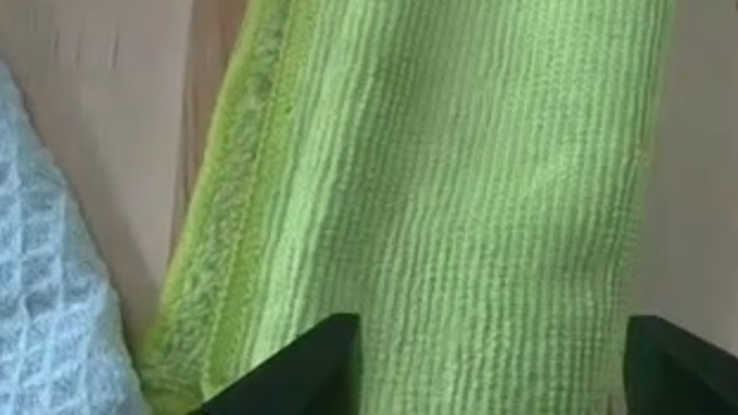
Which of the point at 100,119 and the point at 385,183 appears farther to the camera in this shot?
the point at 100,119

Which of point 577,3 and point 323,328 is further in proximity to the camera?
point 577,3

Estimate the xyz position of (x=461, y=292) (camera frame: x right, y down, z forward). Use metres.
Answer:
(0.017, 0.016, 0.139)

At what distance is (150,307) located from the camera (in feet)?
0.516

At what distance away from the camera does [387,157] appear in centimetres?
14.8

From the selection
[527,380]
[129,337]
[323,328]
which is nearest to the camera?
[323,328]

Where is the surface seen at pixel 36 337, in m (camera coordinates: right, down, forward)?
(-0.062, 0.025, 0.150)

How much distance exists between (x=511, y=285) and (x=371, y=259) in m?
0.026

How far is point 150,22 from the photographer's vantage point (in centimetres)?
17.2

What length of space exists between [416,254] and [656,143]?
5.6cm

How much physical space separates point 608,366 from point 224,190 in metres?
0.082

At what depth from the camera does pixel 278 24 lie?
0.165 m

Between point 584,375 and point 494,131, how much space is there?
4.9 centimetres

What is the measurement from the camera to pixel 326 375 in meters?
0.082

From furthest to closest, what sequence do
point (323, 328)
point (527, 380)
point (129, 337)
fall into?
point (129, 337), point (527, 380), point (323, 328)

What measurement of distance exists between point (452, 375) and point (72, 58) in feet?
0.351

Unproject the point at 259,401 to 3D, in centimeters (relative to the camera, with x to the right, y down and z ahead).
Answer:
(-1.0, 1.9, 7.6)

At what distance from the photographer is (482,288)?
0.138 metres

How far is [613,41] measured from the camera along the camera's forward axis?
14.8cm

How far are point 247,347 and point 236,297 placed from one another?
0.034 ft

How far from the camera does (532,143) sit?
0.146 meters

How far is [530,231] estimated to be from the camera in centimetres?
14.0

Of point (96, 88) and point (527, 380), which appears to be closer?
point (527, 380)
